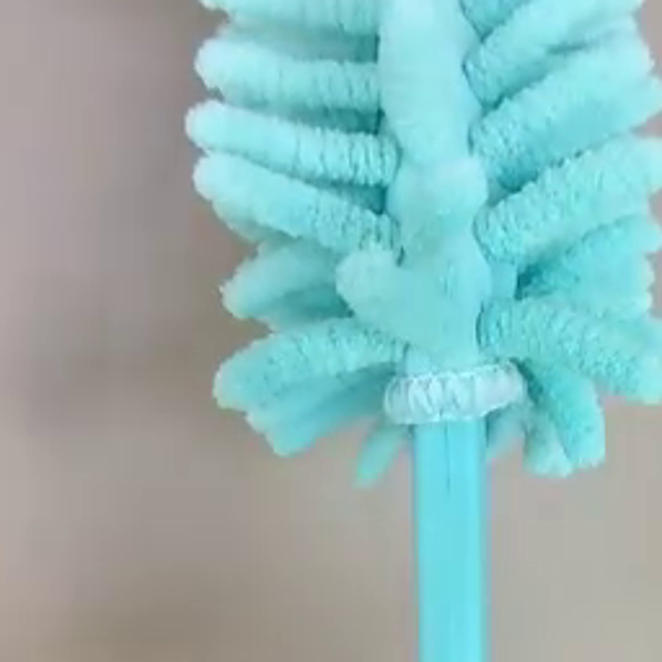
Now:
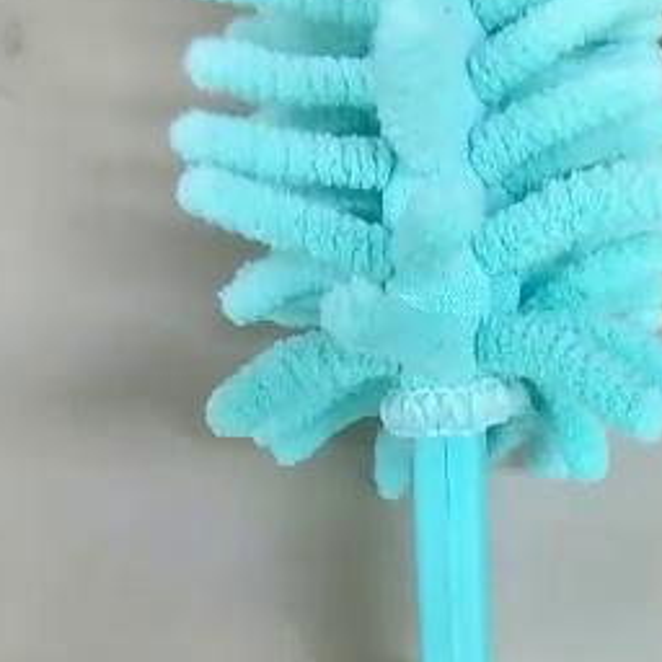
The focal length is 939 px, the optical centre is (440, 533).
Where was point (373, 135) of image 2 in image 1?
moved
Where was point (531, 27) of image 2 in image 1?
moved
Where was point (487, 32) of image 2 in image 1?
moved
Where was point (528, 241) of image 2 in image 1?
moved
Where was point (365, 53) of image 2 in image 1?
moved
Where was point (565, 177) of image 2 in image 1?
moved
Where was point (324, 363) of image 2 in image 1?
moved
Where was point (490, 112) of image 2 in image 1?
moved
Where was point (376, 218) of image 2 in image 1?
moved
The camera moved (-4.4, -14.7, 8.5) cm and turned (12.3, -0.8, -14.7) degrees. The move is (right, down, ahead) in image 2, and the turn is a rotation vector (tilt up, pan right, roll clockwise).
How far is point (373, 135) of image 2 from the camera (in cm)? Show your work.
In image 1: it moved, so can't triangulate
Estimated depth: about 11.2 cm
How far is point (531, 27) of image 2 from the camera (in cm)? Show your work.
In image 1: it moved, so can't triangulate
Estimated depth: about 10.7 cm
